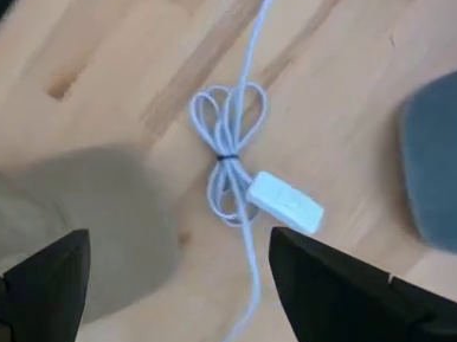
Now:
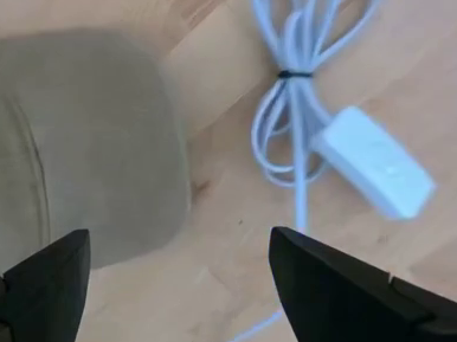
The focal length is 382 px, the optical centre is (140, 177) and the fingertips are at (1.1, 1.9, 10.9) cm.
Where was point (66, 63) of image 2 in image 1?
[85, 172]
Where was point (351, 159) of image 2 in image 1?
[268, 202]
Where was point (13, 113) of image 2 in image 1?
[56, 209]
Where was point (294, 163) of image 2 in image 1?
[238, 211]
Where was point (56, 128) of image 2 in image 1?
[85, 214]
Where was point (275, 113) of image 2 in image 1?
[220, 181]
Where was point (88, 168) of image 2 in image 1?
[107, 235]
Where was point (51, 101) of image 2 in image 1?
[79, 197]
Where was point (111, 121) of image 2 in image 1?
[119, 203]
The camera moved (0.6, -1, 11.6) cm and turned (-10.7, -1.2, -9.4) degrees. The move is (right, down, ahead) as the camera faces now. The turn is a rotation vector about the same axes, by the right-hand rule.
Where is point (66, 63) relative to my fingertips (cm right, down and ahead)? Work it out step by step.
Same point in image 1: (85, 172)
Lens distortion: small
With the camera's turn undone = (85, 172) rotated by (10.7, 1.2, 9.4) degrees = (100, 92)
Shift in x = 100 - 66 = 34 px
Pixels from centre = 100 - 140 = -40 px
Depth = (focal length * move right - pixels from centre * move ahead) / shift = (382 * 0.6 - (-40) * 11.6) / 34 = (229.2 - (-464)) / 34 = 693.2 / 34 = 20.4 cm
Right of the camera = (x - centre x) * depth / focal length = (66 - 140) * 20.4 / 382 = -4.0 cm
Down from the camera = (y - centre y) * depth / focal length = (63 - 177) * 20.4 / 382 = -6.1 cm
Offset = (right, down, depth) - fingertips = (-4.0, -6.1, 20.4) - (1.1, 1.9, 10.9) = (-5.1, -8.0, 9.5) cm
Would closing now pinch that exact spot? no
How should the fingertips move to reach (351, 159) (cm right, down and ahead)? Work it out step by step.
Same point in image 1: (268, 202)
Lens distortion: small
With the camera's turn undone = (268, 202) rotated by (10.7, 1.2, 9.4) degrees = (277, 152)
Shift in x = 277 - 351 = -74 px
Pixels from centre = 277 - 140 = 137 px
Depth = (focal length * move right - pixels from centre * move ahead) / shift = (382 * 0.6 - 137 * 11.6) / (-74) = (229.2 - 1589.2) / (-74) = -1360 / (-74) = 18.4 cm
Right of the camera = (x - centre x) * depth / focal length = (351 - 140) * 18.4 / 382 = 10.2 cm
Down from the camera = (y - centre y) * depth / focal length = (159 - 177) * 18.4 / 382 = -0.9 cm
Offset = (right, down, depth) - fingertips = (10.2, -0.9, 18.4) - (1.1, 1.9, 10.9) = (9.1, -2.8, 7.5) cm
Would closing now pinch that exact spot? no
